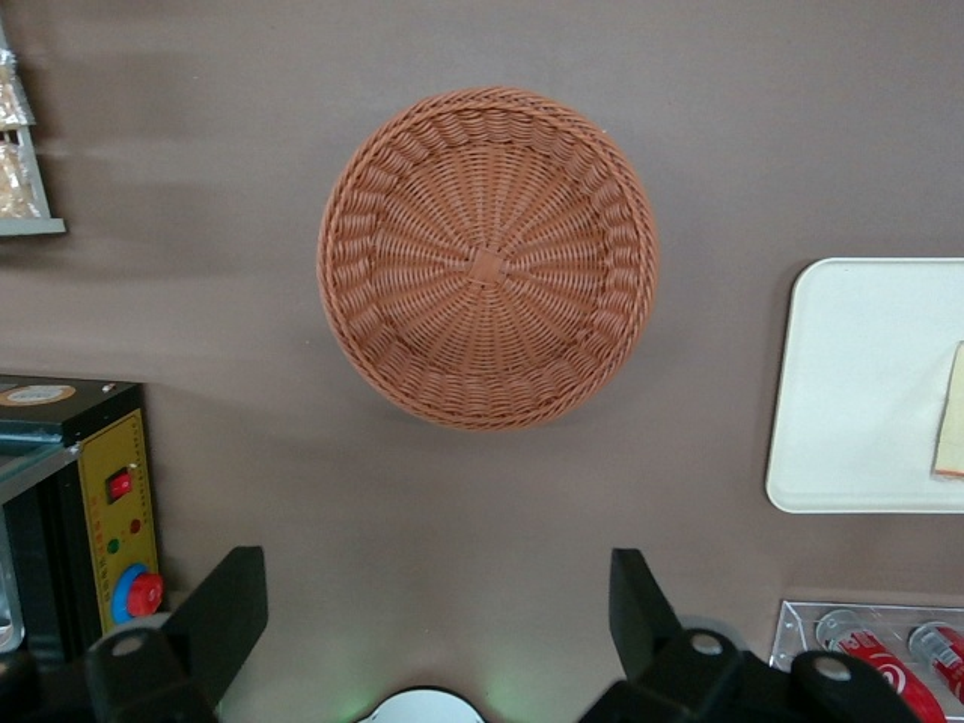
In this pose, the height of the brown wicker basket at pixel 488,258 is 2.4 inches.
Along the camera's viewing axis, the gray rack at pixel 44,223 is 20.9 inches out.
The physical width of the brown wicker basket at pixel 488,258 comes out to 11.4 inches.
